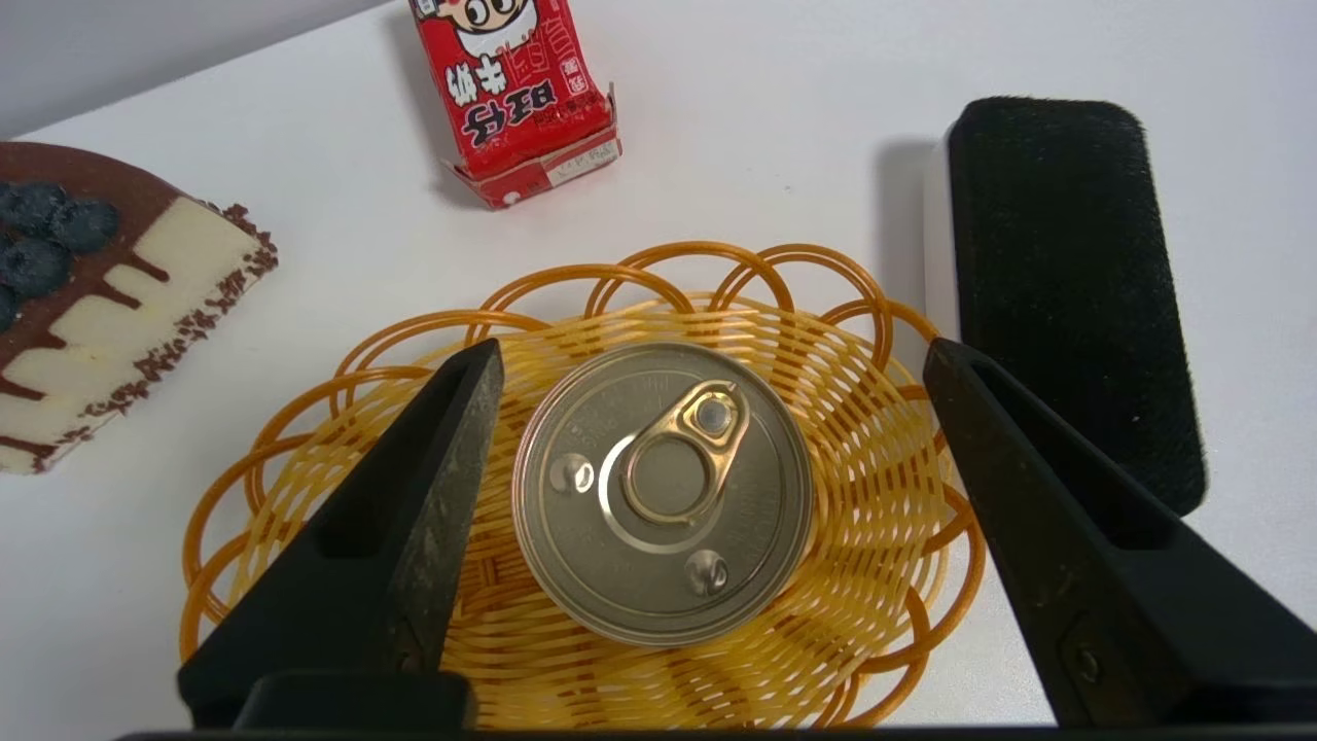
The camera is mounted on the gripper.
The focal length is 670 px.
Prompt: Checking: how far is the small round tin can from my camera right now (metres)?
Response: 0.151

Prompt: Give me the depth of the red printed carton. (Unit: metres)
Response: 0.210

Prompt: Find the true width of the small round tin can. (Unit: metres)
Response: 0.066

